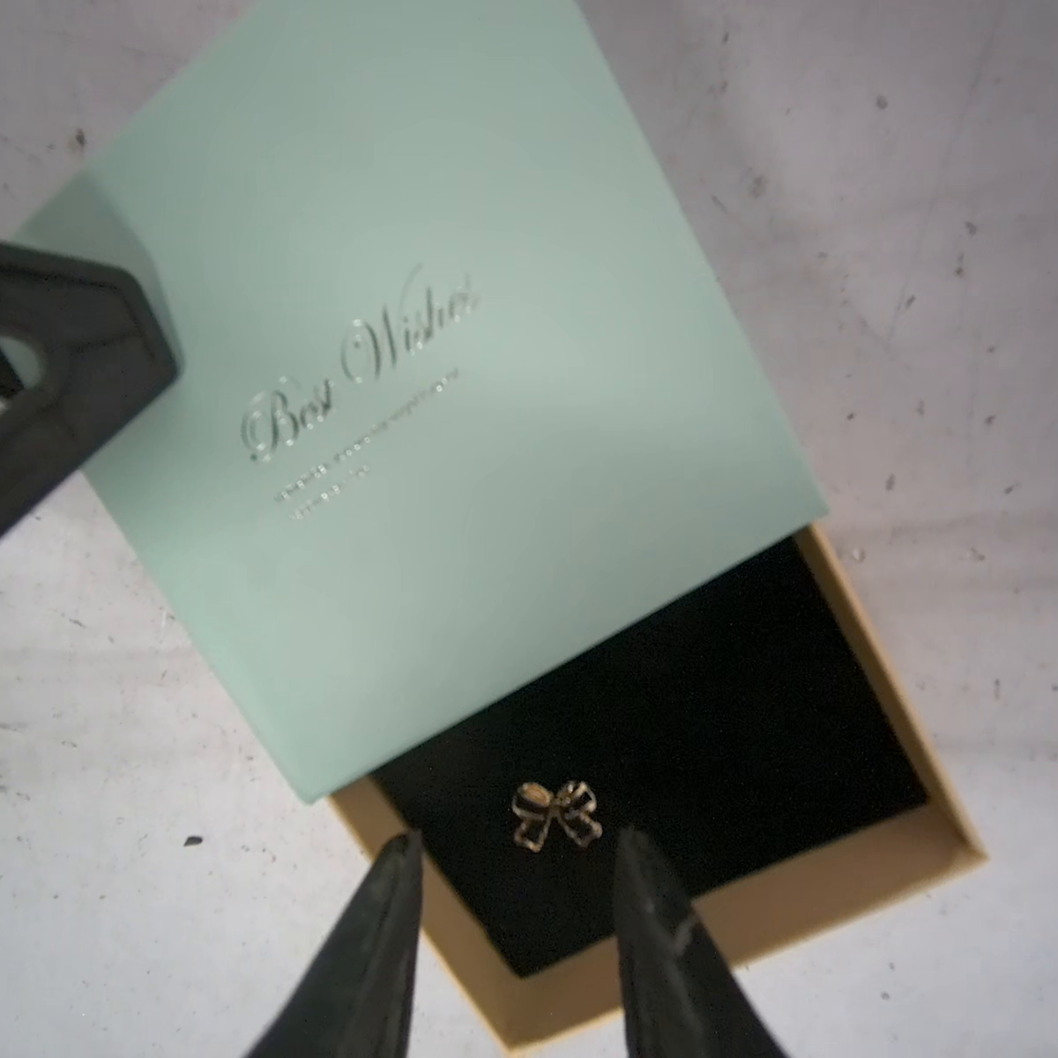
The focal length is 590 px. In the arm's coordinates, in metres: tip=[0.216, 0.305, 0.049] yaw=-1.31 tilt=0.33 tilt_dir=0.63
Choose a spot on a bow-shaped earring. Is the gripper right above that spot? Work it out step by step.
Bow-shaped earring: at (540, 806)
Going straight down, the gripper lands at: (547, 757)
Gap right in the image ≈ -0.002 m
Gap up in the image ≈ -0.011 m
Image right, in the arm's axes = (cos(yaw), sin(yaw)) = (cos(-1.31), sin(-1.31)) = (0.258, -0.966)
Image up, in the arm's axes = (-sin(yaw), cos(yaw)) = (0.966, 0.258)
Move = gap right × image right + gap up × image up = -0.002 × (0.258, -0.966) + (-0.011) × (0.966, 0.258) = (-0.011, -0.001) m
New position = tip + move = (0.216, 0.305) + (-0.011, -0.001) = (0.205, 0.304) m
Distance to move = √((-0.011)² + (-0.001)²) = 0.011 m
Lined up (within 0.02 m)? 0.011 < 0.02, so yes
